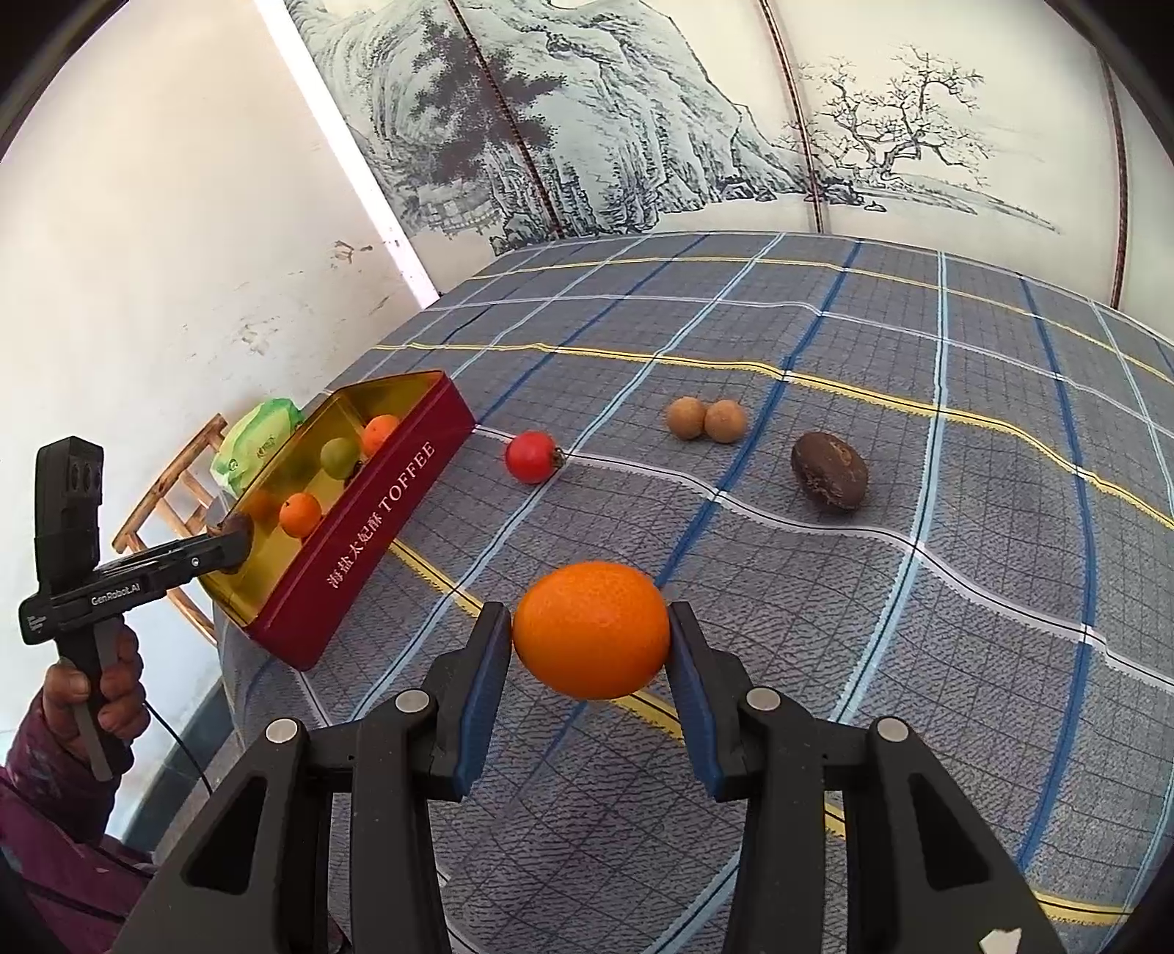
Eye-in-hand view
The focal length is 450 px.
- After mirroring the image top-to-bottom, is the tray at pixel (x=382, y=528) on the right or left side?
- Left
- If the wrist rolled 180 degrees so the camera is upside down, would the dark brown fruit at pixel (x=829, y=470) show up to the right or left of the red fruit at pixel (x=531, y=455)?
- Left
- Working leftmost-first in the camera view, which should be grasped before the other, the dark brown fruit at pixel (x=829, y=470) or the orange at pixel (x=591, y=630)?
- The orange
